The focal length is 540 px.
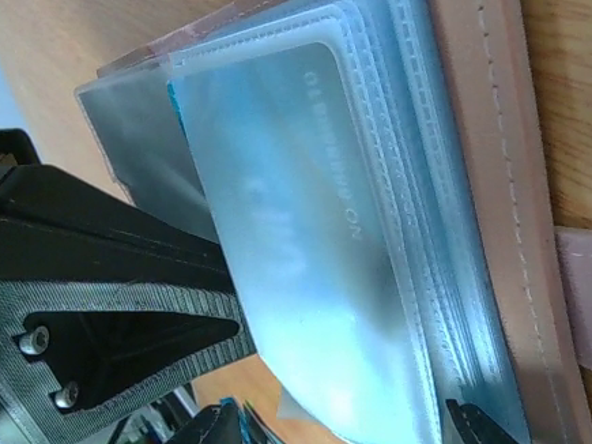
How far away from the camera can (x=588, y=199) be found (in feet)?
0.20

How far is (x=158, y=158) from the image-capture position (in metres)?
0.15

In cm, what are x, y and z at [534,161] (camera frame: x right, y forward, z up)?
(2.9, 6.4, 0.8)

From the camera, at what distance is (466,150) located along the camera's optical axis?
0.07 meters

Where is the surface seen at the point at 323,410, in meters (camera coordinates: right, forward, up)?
(0.006, 0.114, -0.041)

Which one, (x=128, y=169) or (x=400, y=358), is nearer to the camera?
(x=400, y=358)

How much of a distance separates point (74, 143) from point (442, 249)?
311 millimetres

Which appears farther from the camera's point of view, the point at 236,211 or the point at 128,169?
the point at 128,169

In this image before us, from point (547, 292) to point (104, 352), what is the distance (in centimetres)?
12.6

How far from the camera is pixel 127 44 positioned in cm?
17.5

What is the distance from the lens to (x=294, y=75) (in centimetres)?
8.0

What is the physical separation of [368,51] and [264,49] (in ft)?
0.07

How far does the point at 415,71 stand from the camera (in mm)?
68

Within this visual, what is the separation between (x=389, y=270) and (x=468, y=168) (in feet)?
0.07

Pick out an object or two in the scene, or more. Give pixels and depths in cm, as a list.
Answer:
- card holder (505, 123): 6.4 cm

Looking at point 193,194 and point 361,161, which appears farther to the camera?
point 193,194

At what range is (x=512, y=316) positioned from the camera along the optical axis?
76 mm

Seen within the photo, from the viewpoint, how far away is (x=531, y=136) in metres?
0.06
